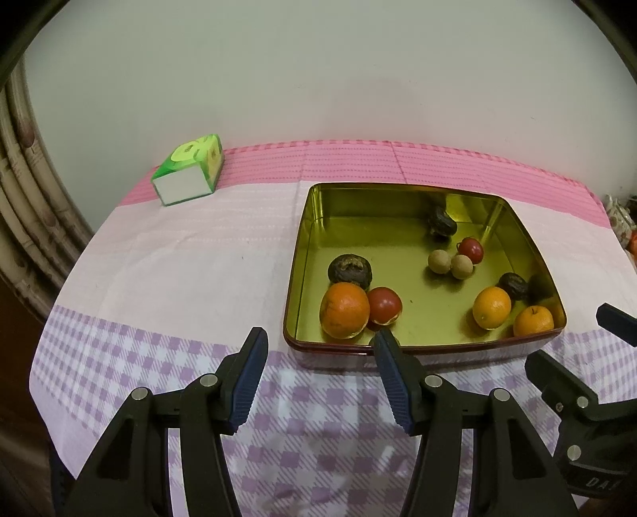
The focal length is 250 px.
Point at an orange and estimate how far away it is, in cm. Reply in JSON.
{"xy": [343, 315], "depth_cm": 16.5}
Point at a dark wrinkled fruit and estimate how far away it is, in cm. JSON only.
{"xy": [350, 268], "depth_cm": 20.4}
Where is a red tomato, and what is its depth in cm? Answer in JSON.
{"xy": [385, 306], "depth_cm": 17.9}
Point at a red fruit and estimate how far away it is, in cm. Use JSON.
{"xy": [469, 246], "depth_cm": 21.5}
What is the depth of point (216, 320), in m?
0.210
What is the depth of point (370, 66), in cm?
31.6
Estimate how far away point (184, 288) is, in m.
0.235
